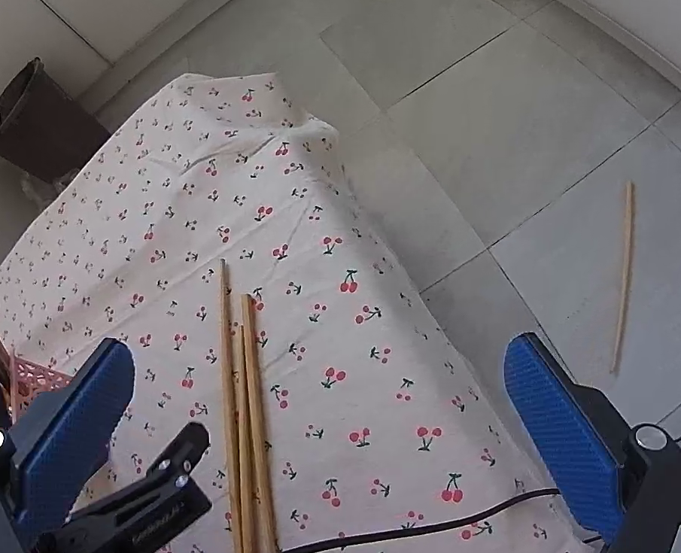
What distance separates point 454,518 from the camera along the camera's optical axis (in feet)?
0.776

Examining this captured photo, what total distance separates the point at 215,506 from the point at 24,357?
0.343m

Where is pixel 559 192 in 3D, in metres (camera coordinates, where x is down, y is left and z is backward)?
(-0.100, -0.282, -0.542)

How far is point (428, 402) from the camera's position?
0.884 feet

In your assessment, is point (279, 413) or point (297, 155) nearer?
point (279, 413)

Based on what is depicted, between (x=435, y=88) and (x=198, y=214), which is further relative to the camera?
(x=435, y=88)

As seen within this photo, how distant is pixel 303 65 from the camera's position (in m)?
0.849

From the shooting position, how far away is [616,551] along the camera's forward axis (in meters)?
0.049

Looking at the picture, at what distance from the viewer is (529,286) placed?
524 millimetres

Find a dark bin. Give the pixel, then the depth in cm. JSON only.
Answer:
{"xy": [34, 124], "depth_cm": 84.2}

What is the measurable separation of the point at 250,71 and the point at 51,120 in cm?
48.9

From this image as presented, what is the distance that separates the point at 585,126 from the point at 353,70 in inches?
16.91

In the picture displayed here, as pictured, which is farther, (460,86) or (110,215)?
(460,86)

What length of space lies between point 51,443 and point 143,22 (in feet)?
4.143

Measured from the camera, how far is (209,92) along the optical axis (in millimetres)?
509

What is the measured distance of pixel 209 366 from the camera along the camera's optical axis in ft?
1.150

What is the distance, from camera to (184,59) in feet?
3.524

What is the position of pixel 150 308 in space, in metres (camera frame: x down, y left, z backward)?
(0.033, 0.173, -0.401)
